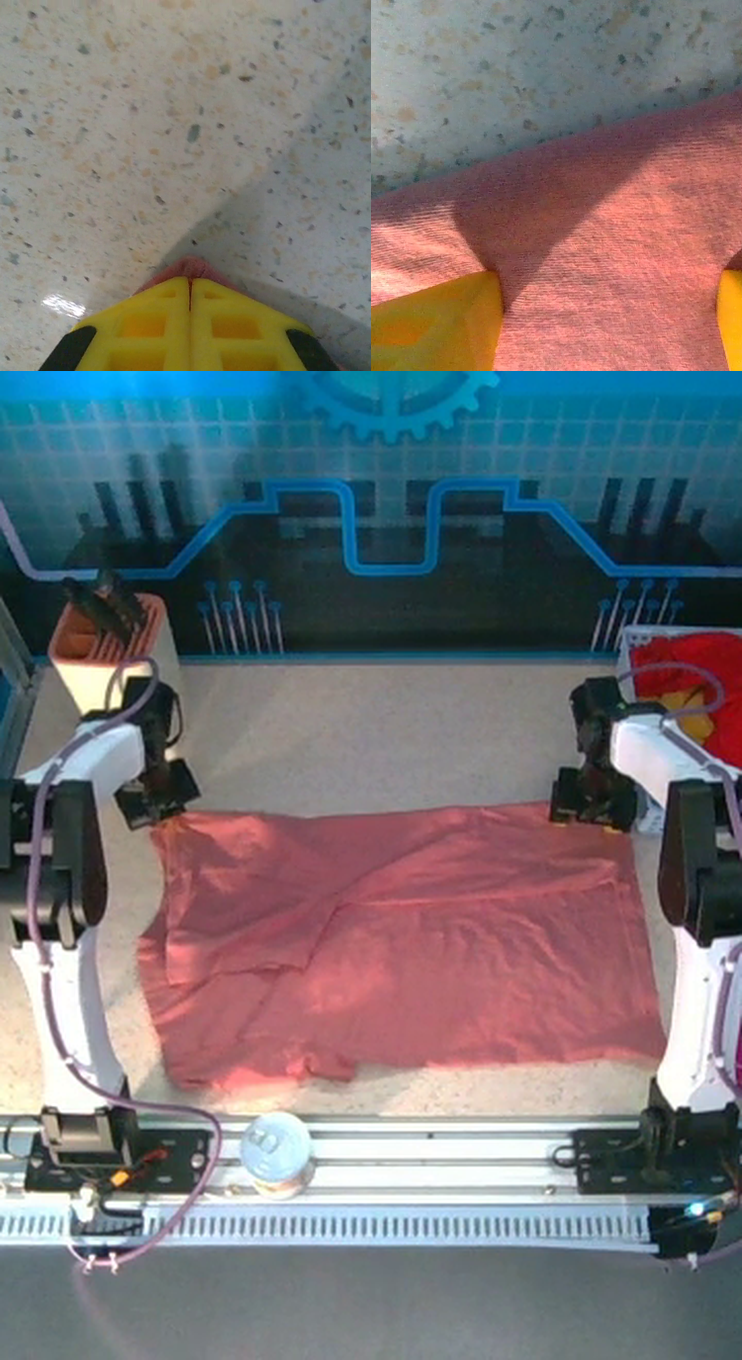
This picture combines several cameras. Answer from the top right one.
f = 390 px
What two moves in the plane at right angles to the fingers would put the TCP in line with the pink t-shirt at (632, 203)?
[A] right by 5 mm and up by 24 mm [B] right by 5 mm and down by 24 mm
A
